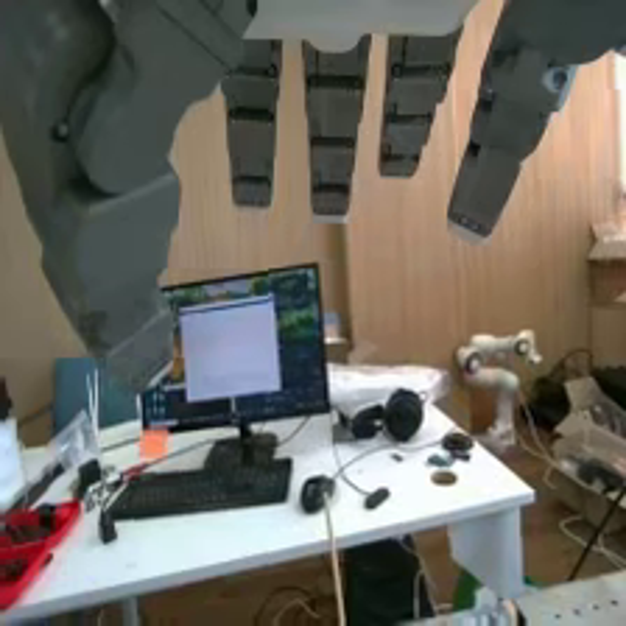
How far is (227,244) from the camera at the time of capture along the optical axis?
2650 millimetres

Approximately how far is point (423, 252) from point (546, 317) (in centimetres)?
109.6

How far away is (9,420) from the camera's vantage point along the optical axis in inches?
46.60

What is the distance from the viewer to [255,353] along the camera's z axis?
3.568 ft

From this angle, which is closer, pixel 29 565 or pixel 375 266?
pixel 29 565

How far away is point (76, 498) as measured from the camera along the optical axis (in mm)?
979

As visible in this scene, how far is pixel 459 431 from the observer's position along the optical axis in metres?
1.055

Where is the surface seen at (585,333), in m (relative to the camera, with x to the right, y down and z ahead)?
(2.102, 0.131, 2.974)

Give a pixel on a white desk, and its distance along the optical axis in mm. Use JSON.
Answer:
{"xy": [300, 523], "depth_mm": 794}

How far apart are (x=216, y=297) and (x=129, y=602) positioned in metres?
1.016

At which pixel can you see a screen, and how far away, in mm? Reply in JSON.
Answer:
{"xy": [238, 350], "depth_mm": 1091}

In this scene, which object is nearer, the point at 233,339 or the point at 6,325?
the point at 233,339

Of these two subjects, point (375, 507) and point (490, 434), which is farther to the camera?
point (490, 434)

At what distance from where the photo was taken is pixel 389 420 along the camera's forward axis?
41.95 inches

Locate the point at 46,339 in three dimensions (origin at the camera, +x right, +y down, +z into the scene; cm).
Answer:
(-181.4, 14.1, 254.2)

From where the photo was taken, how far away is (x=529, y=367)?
2.943 m

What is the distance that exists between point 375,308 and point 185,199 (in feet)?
4.646

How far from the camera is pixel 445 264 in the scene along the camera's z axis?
2.731 m

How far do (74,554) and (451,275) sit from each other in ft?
8.235
